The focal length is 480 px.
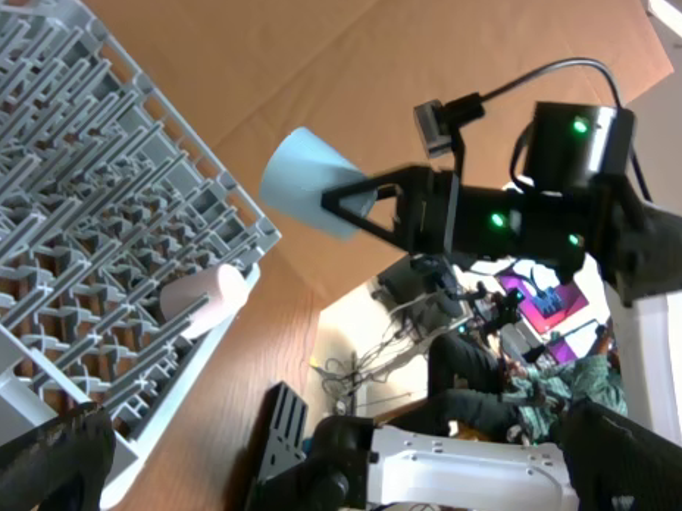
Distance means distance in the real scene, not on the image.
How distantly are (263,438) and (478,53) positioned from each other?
27.69 inches

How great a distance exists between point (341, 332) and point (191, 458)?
2619 mm

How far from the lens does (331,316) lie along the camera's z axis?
10.280ft

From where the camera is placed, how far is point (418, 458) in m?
0.474

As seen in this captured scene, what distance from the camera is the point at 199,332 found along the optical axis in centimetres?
58.3

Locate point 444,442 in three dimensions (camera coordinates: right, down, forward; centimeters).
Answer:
(10.8, 19.6, 49.7)

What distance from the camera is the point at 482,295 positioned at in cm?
250.8

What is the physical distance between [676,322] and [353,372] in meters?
2.666

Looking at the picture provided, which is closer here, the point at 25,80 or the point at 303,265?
the point at 25,80

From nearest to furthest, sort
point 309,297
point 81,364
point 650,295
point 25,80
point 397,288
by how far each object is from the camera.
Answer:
point 650,295, point 81,364, point 25,80, point 309,297, point 397,288

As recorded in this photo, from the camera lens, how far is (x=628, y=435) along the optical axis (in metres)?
0.076

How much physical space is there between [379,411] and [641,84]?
2.330 metres

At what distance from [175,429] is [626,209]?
0.478m

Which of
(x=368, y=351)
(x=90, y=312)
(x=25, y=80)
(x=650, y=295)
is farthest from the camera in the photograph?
(x=368, y=351)

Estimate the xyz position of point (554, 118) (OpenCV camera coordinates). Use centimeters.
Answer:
(15.6, -10.0, 34.8)

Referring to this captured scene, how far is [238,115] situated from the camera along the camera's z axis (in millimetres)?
905

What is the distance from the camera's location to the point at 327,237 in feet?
3.275

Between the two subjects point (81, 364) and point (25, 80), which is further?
point (25, 80)

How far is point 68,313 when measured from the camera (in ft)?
1.529

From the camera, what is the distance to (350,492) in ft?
1.531

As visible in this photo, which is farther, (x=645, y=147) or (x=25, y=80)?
(x=645, y=147)

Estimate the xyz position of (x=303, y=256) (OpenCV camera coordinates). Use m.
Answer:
(-0.079, 0.002, 1.016)

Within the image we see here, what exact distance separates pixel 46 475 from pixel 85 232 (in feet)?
1.758
